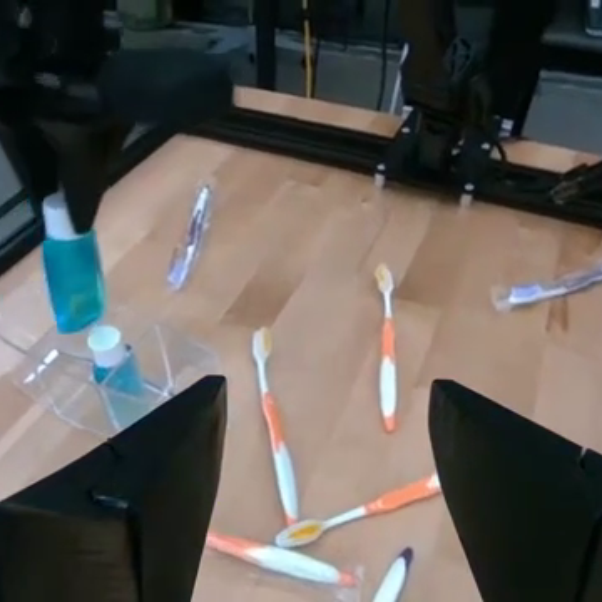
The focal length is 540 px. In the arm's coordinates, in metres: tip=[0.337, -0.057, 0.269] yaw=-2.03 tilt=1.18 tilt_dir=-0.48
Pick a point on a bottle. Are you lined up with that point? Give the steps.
Bottle: at (72, 249)
Where the gripper would land if it went straight down: below the image
Error right in the image: about -0.125 m
Error up in the image: about 0.186 m
Image right, in the arm's axes = (cos(yaw), sin(yaw)) = (cos(-2.03), sin(-2.03)) = (-0.443, -0.896)
Image up, in the arm's axes = (-sin(yaw), cos(yaw)) = (0.896, -0.443)
Move = error right * image right + error up * image up = -0.125 * (-0.443, -0.896) + 0.186 * (0.896, -0.443) = (0.222, 0.030) m
New position = tip + move = (0.337, -0.057) + (0.222, 0.030) = (0.559, -0.027) m
Length of the move = sqrt(0.222^2 + 0.030^2) = 0.224 m
Lined up (within 0.02 m)? 0.224 >= 0.02, so no
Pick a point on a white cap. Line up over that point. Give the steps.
White cap: at (57, 214)
Where the gripper would land if it went straight down: below the image
Error right in the image: about -0.130 m
Error up in the image: about 0.188 m
Image right, in the arm's axes = (cos(yaw), sin(yaw)) = (cos(-2.03), sin(-2.03)) = (-0.443, -0.896)
Image up, in the arm's axes = (-sin(yaw), cos(yaw)) = (0.896, -0.443)
Move = error right * image right + error up * image up = -0.130 * (-0.443, -0.896) + 0.188 * (0.896, -0.443) = (0.226, 0.033) m
New position = tip + move = (0.337, -0.057) + (0.226, 0.033) = (0.563, -0.024) m
Length of the move = sqrt(0.226^2 + 0.033^2) = 0.228 m
Lined up to begin with (within 0.02 m)? 0.228 >= 0.02, so no
